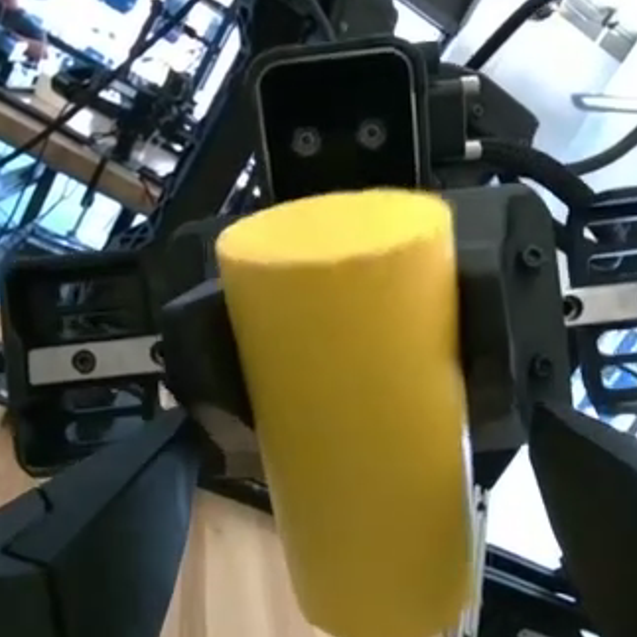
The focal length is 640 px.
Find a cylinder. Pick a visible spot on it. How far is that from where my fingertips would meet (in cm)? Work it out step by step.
Where the fingertips would meet: at (365, 436), depth ≈ 11.0 cm
Cylinder: at (350, 417), depth ≈ 7.7 cm
Ahead = object depth - fingertip depth = 7.7 - 11.0 = -3.3 cm
Right of the fingertips ≈ -0.5 cm
Down from the fingertips ≈ -0.8 cm
Total distance = sqrt(ahead^2 + right^2 + down^2) = sqrt((-3.3)^2 + (-0.5)^2 + (-0.8)^2) = 3.4 cm
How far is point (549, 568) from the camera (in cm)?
71.2
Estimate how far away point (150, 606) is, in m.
0.08
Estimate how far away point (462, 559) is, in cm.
9.1
